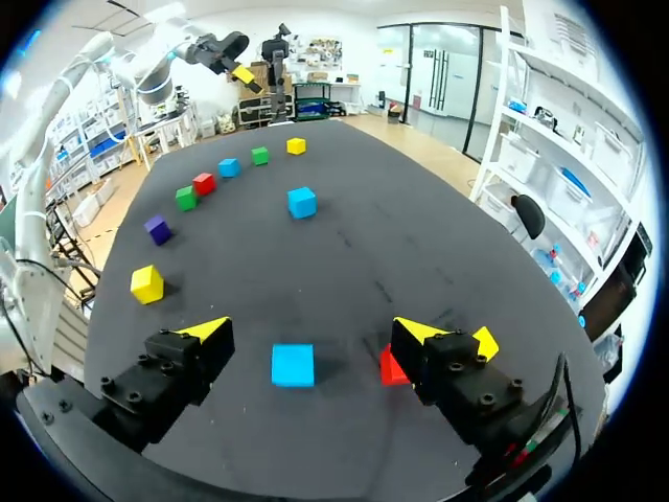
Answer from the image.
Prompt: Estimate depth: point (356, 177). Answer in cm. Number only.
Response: 40.2

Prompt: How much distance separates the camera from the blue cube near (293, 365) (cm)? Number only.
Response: 14.1

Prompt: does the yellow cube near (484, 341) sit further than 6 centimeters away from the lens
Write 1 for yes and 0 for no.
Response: 1

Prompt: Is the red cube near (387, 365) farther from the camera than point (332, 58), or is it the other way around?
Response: point (332, 58)

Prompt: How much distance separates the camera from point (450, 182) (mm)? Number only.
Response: 2049

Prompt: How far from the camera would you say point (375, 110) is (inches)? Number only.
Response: 160.1

